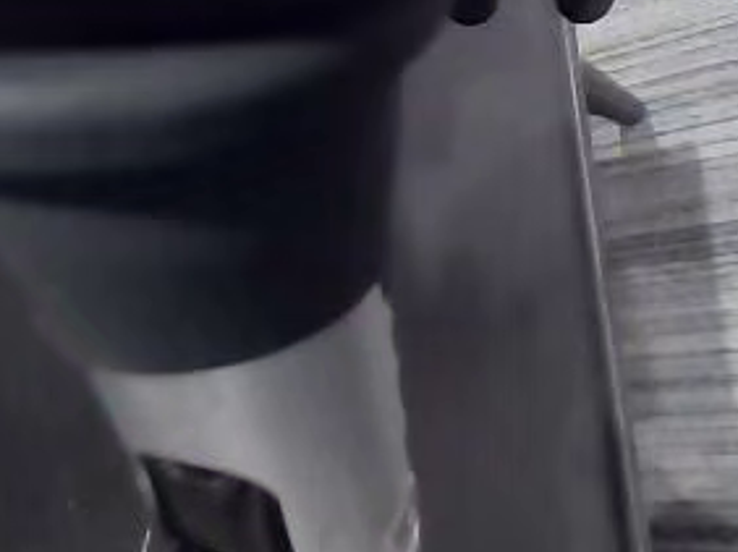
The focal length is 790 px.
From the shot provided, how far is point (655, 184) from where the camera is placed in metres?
0.675

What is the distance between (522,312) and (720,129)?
16.11 inches

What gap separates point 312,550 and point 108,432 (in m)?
0.098

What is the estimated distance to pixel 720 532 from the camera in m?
0.650

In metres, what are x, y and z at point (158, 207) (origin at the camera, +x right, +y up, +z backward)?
(-0.013, 0.004, -0.051)

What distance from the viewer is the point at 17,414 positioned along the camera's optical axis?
15.1cm

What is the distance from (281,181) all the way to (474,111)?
285mm

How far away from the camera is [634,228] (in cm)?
68.7

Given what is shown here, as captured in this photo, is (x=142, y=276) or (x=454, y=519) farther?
(x=454, y=519)

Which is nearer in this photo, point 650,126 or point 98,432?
point 98,432

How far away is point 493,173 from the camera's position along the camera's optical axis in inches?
13.07

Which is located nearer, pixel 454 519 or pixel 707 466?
pixel 454 519

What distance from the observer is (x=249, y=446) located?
0.065 metres

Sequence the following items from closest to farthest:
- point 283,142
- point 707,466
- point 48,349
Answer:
point 283,142, point 48,349, point 707,466

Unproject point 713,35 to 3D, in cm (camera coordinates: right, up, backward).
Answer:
(29.6, 20.8, -64.0)

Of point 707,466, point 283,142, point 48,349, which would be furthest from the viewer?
point 707,466

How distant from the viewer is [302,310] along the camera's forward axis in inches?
2.38

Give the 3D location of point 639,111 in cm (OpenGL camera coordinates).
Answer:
(24.2, 14.8, -67.8)

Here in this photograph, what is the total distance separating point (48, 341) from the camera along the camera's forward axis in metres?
0.157

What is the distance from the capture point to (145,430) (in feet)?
0.214

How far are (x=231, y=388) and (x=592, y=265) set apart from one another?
0.373m

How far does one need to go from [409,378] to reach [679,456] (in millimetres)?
501
